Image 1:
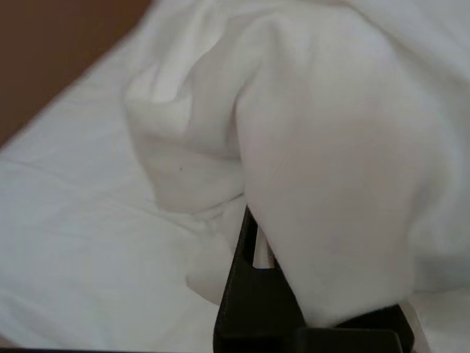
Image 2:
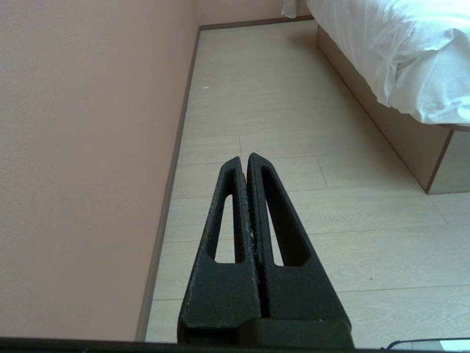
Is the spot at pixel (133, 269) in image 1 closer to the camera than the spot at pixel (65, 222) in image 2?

Yes.

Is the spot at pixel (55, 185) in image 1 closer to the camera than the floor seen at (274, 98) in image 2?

Yes.

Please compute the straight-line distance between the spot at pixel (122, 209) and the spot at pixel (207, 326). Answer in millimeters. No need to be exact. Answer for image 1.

About 173 mm.

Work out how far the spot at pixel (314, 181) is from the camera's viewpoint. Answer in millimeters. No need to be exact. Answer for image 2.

About 1157 mm.

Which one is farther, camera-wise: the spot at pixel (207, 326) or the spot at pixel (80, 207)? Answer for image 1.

The spot at pixel (80, 207).

